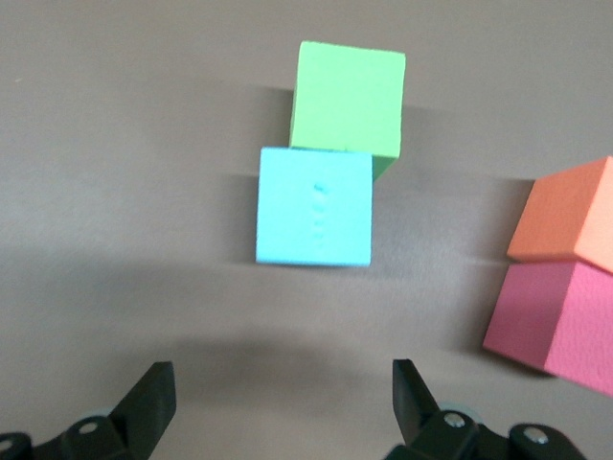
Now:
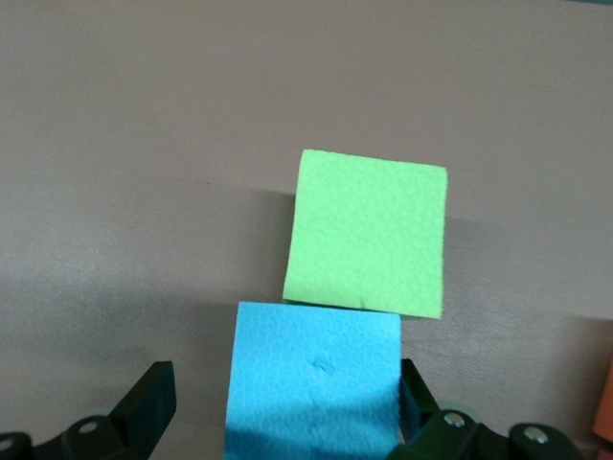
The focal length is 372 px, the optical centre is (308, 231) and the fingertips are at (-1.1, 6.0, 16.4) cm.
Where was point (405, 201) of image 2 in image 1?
[375, 78]
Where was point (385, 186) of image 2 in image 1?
[361, 67]
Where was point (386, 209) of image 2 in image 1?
[362, 84]
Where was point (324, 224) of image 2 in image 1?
[318, 95]
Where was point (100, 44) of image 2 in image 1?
out of view
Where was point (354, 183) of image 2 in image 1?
[339, 66]
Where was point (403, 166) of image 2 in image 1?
[374, 53]
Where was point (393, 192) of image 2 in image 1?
[366, 71]
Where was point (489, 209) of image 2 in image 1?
[442, 99]
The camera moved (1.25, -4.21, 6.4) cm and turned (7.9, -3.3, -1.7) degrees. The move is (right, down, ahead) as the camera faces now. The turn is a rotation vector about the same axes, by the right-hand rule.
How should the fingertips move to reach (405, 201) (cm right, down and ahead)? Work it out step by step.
Same point in image 1: (375, 78)
Lens distortion: small
Corrected for the turn = (375, 78) rotated by (-7.9, 3.3, 1.7) degrees = (398, 136)
Parallax in y = 136 - 201 = -65 px
Pixels from centre = 136 - 231 = -95 px
Depth = (focal length · move down - pixels from centre · move ahead) / parallax = (372 · (-4.21) - (-95) · 6.4) / (-65) = (-1566.12 - (-608)) / (-65) = -958.12 / (-65) = 14.7 cm
Right of the camera = (x - centre x) · depth / focal length = (405 - 308) · 14.7 / 372 = 3.8 cm
Down from the camera = (y - centre y) · depth / focal length = (201 - 231) · 14.7 / 372 = -1.2 cm
Offset = (right, down, depth) - fingertips = (3.8, -1.2, 14.7) - (-1.1, 6.0, 16.4) = (4.9, -7.2, -1.7) cm
Between the fingers? no
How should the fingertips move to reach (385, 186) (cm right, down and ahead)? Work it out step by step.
Same point in image 1: (361, 67)
Lens distortion: small
Corrected for the turn = (361, 67) rotated by (-7.9, 3.3, 1.7) degrees = (384, 126)
Parallax in y = 126 - 186 = -60 px
Pixels from centre = 126 - 231 = -105 px
Depth = (focal length · move down - pixels from centre · move ahead) / parallax = (372 · (-4.21) - (-105) · 6.4) / (-60) = (-1566.12 - (-672)) / (-60) = -894.12 / (-60) = 14.9 cm
Right of the camera = (x - centre x) · depth / focal length = (385 - 308) · 14.9 / 372 = 3.1 cm
Down from the camera = (y - centre y) · depth / focal length = (186 - 231) · 14.9 / 372 = -1.8 cm
Offset = (right, down, depth) - fingertips = (3.1, -1.8, 14.9) - (-1.1, 6.0, 16.4) = (4.2, -7.8, -1.5) cm
Between the fingers? no
